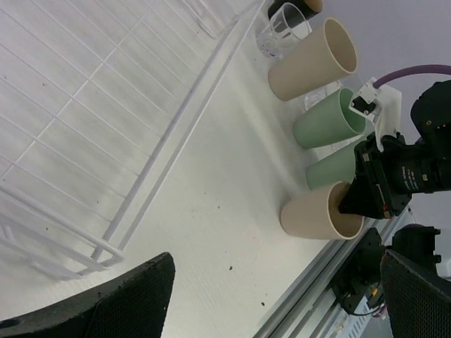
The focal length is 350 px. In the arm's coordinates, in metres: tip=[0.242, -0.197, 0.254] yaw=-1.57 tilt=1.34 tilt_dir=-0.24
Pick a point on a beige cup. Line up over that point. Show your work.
Beige cup: pixel (323, 58)
Where the gripper would land: (89, 304)
Gap right in the image ≈ 0.215 m
Gap up in the image ≈ 0.350 m
Image right, in the arm's axes = (cos(yaw), sin(yaw)) = (cos(-1.57), sin(-1.57)) = (0.001, -1.000)
Image up, in the arm's axes = (-sin(yaw), cos(yaw)) = (1.000, 0.001)
Move = gap right * image right + gap up * image up = 0.215 * (0.001, -1.000) + 0.350 * (1.000, 0.001) = (0.350, -0.215) m
New position = tip + move = (0.242, -0.197) + (0.350, -0.215) = (0.592, -0.412) m
Length of the move = sqrt(0.350^2 + (-0.215)^2) = 0.411 m
Lined up before moving (within 0.02 m)? 0.411 >= 0.02, so no
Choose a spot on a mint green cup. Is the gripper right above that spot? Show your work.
Mint green cup: pixel (329, 124)
Where the gripper would land: (89, 304)
Gap right in the image ≈ 0.274 m
Gap up in the image ≈ 0.287 m
Image right, in the arm's axes = (cos(yaw), sin(yaw)) = (cos(-1.57), sin(-1.57)) = (0.001, -1.000)
Image up, in the arm's axes = (-sin(yaw), cos(yaw)) = (1.000, 0.001)
Move = gap right * image right + gap up * image up = 0.274 * (0.001, -1.000) + 0.287 * (1.000, 0.001) = (0.287, -0.274) m
New position = tip + move = (0.242, -0.197) + (0.287, -0.274) = (0.529, -0.471) m
Length of the move = sqrt(0.287^2 + (-0.274)^2) = 0.397 m
Lined up (within 0.02 m)? 0.397 >= 0.02, so no
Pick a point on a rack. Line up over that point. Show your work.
Rack: pixel (98, 82)
Where the gripper would land: (89, 304)
Gap right in the image ≈ -0.034 m (as if seen from straight overhead; perspective puts the point's pixel right of the landing spot)
Gap up in the image ≈ 0.228 m
Image right, in the arm's axes = (cos(yaw), sin(yaw)) = (cos(-1.57), sin(-1.57)) = (0.001, -1.000)
Image up, in the arm's axes = (-sin(yaw), cos(yaw)) = (1.000, 0.001)
Move = gap right * image right + gap up * image up = -0.034 * (0.001, -1.000) + 0.228 * (1.000, 0.001) = (0.228, 0.034) m
New position = tip + move = (0.242, -0.197) + (0.228, 0.034) = (0.470, -0.163) m
Length of the move = sqrt(0.228^2 + 0.034^2) = 0.231 m
Lined up before moving (within 0.02 m)? 0.231 >= 0.02, so no
